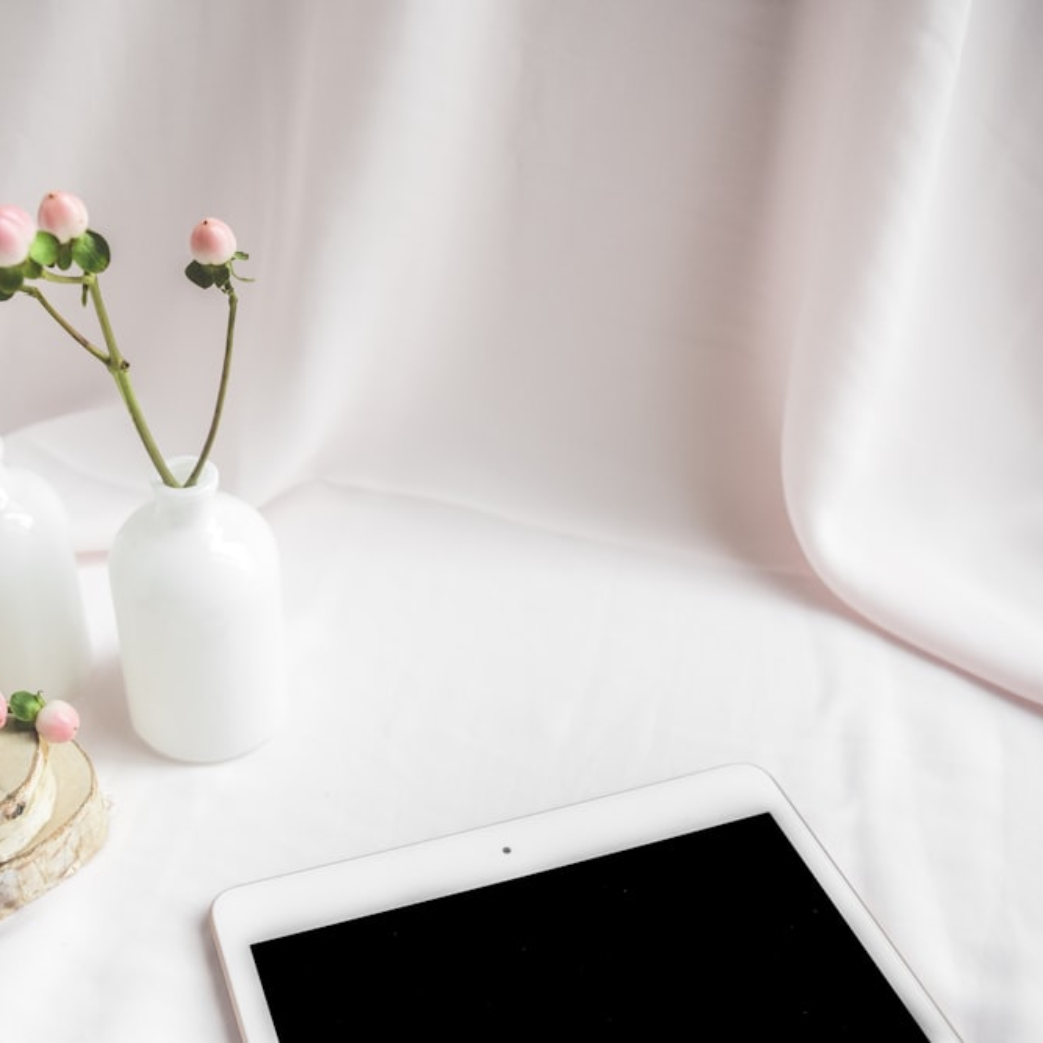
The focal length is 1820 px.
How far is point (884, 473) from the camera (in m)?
0.72
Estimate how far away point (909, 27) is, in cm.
62.4
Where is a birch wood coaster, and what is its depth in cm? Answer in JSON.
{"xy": [14, 874], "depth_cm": 57.5}
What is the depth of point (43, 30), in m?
0.70
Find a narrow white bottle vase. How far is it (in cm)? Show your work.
Location: (199, 620)
Edges: (183, 457), (211, 760)
Size in the image = √((211 - 183)² + (760 - 457)²) = 304 px
Actual size ≈ 10.1 cm
Distance from the camera = focal length · actual size / size in the image = 1820 · 10.1 / 304 = 60.5 cm
